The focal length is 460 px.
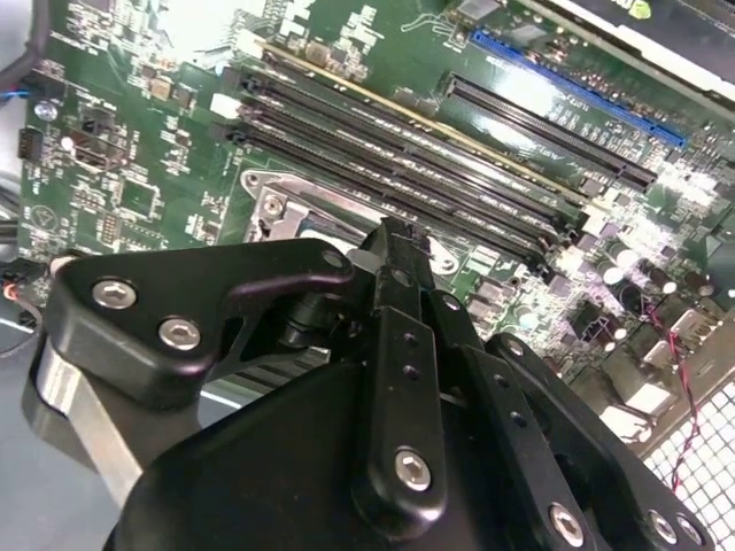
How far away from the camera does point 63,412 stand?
0.241 ft

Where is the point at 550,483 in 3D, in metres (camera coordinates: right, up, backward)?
(0.029, -0.033, -0.071)

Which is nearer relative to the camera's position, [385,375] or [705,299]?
[385,375]

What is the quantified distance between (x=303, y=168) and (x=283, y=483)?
0.15 meters

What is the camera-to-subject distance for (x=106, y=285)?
0.07 meters

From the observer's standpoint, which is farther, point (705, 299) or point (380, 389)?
point (705, 299)

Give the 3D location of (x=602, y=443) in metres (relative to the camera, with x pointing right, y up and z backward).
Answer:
(0.049, -0.035, -0.094)

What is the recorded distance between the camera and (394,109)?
0.573 ft

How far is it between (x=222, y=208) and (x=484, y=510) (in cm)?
16.8

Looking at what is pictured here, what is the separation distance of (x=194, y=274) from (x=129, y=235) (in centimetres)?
15.1

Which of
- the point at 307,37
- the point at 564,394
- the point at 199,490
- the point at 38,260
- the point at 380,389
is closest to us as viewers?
the point at 199,490

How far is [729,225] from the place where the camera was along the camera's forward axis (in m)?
0.19

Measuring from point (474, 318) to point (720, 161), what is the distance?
4.61 inches

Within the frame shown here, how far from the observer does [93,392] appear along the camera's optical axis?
0.07 metres

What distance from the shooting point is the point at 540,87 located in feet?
0.56

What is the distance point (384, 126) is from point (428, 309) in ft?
0.29

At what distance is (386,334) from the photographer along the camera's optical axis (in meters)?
0.09

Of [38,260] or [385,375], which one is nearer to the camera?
[385,375]

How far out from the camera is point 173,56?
6.83 inches

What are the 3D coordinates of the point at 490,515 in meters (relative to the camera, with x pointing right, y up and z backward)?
(0.019, -0.037, -0.070)

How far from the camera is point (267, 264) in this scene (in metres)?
0.10

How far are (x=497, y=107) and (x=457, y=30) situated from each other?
31 mm

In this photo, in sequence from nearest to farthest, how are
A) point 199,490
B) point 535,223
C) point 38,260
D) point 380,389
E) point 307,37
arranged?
1. point 199,490
2. point 380,389
3. point 307,37
4. point 535,223
5. point 38,260
